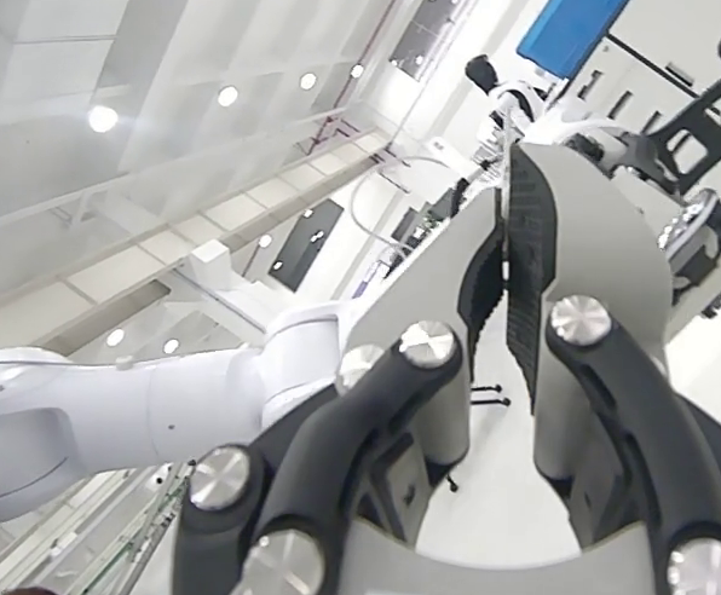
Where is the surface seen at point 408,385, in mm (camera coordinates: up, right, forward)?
(-12, 7, 85)

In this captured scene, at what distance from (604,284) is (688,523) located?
0.040 m

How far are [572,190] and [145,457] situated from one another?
51.4cm

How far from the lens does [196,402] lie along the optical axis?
0.528 m

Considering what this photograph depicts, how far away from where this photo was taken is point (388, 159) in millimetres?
5849

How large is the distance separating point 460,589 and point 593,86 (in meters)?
1.927

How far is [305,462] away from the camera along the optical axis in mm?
78

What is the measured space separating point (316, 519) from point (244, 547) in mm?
11

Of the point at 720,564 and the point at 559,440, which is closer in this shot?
the point at 720,564

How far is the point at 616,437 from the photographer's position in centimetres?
7.4

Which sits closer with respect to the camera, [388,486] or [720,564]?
[720,564]

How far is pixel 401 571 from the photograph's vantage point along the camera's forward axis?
68 mm

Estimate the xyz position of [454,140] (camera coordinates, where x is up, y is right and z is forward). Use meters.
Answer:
(1.540, 0.960, 5.609)

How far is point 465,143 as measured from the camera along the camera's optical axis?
5.553 metres

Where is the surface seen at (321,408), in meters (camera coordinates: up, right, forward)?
(-0.015, -0.005, 0.087)

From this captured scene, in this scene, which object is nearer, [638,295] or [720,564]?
[720,564]

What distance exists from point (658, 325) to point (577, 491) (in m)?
0.028

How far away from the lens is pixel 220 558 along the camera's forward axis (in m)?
0.076

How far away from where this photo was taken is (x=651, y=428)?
0.231ft

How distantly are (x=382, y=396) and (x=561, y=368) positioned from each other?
0.084 feet

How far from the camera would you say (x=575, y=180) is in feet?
0.330
